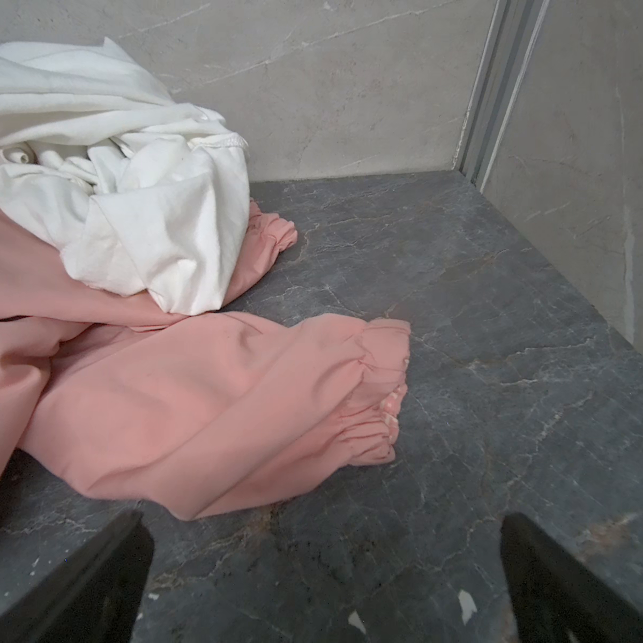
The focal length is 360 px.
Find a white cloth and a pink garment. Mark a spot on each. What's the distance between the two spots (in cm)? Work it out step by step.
White cloth: pixel (112, 168), depth ≈ 24.7 cm
Pink garment: pixel (237, 423), depth ≈ 16.0 cm
Offset across the image ≈ 17.6 cm
Depth offset = 24.7 - 16.0 = 8.7 cm
Straight-line distance = √(offset across the image² + depth offset²) = √(17.6² + 8.7²) = 19.6 cm
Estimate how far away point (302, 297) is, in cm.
27.8
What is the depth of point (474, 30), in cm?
38.6
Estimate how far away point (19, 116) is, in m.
0.225
